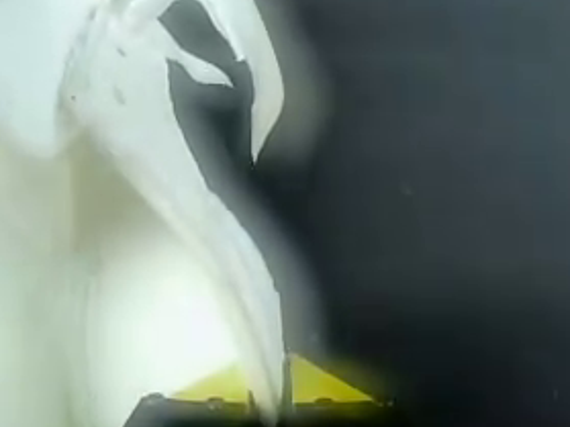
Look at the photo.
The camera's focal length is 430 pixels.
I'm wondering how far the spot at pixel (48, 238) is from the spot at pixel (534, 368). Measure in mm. 192mm
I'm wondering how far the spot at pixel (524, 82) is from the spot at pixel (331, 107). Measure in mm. 91mm
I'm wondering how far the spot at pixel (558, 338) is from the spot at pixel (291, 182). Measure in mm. 128mm
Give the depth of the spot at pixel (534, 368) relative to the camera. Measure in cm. Looks like 14.3cm.
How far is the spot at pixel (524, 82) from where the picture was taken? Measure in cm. About 16.8cm from the camera.
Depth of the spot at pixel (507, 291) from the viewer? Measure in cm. The depth is 15.1cm.
